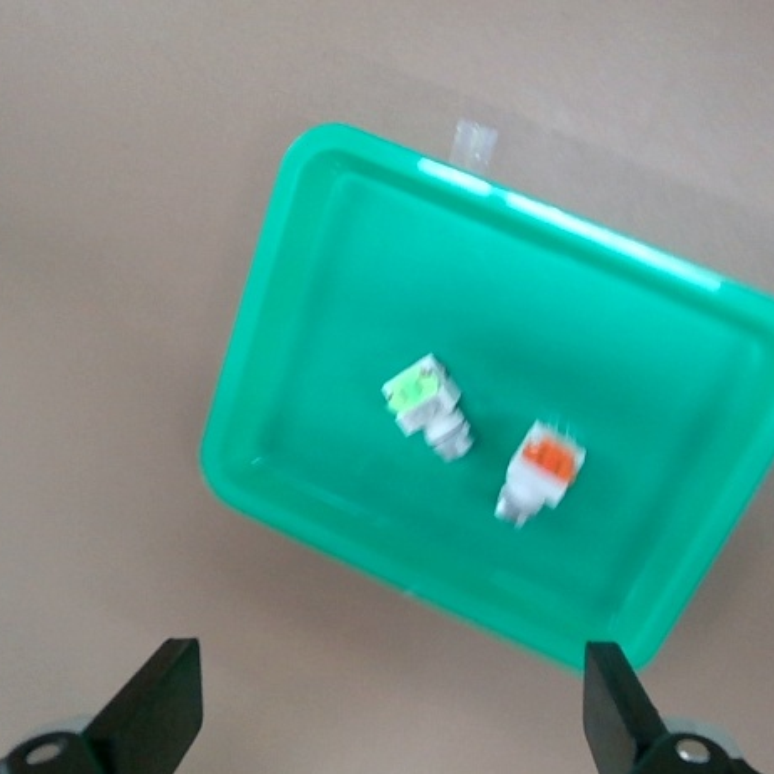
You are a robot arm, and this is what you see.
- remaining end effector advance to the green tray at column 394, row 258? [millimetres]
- 264 mm more.
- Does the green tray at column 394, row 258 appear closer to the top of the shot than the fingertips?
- Yes.
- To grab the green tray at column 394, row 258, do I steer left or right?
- left
